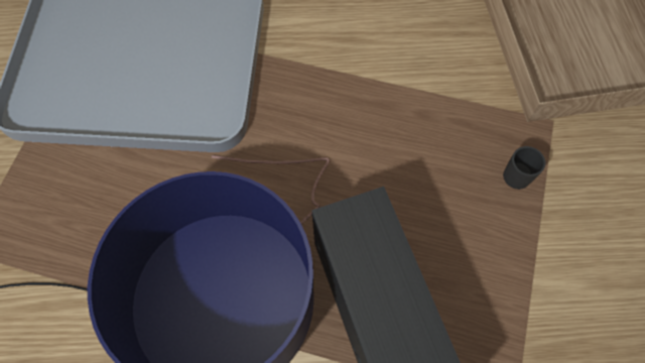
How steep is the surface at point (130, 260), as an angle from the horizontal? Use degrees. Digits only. 89
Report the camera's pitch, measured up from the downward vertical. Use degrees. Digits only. 24
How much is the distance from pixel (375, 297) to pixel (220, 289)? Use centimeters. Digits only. 19.2
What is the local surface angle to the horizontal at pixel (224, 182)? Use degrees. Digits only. 89
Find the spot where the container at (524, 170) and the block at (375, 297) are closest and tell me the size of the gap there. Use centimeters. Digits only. 16.1
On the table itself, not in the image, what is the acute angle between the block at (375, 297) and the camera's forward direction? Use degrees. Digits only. 18
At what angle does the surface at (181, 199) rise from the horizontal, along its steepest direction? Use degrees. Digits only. 89
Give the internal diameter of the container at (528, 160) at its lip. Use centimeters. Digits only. 3.3
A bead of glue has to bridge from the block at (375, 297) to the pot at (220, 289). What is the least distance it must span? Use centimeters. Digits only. 1.3
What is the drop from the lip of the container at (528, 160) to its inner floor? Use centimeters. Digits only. 3.6
